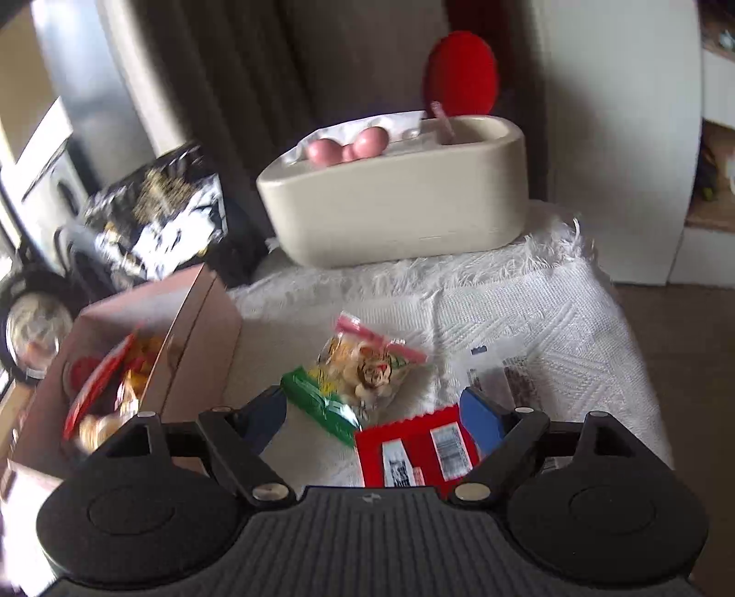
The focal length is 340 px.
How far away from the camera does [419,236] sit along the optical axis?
28.4cm

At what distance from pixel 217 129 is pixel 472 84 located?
0.38 m

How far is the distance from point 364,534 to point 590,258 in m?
0.29

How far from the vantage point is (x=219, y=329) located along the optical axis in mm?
258

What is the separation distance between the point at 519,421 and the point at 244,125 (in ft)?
1.76

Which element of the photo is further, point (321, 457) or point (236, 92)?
point (236, 92)

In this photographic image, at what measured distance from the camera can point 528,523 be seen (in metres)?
0.04

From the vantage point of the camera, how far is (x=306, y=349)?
0.26 m

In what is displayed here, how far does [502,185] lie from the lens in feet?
0.80

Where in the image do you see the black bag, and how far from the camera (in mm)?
[156,221], 320 mm

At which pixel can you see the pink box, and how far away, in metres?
(183, 349), 0.210 metres

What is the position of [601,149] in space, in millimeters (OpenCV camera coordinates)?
(568, -395, 634)

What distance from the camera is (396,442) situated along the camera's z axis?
178 millimetres

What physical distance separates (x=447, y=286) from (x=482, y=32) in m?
0.93

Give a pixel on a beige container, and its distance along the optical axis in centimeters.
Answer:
(399,207), 26.7 centimeters

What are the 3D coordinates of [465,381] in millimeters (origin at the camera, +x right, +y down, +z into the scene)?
(58, 44, 203)

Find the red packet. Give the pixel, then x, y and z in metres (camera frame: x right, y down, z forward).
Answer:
(413,453), at (0.023, 0.076, 0.171)

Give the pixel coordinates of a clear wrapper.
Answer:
(500,368)

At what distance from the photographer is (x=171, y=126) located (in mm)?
324

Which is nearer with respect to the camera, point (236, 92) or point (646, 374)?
point (646, 374)

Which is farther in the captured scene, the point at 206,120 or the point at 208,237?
the point at 206,120

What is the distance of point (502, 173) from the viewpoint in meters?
0.24
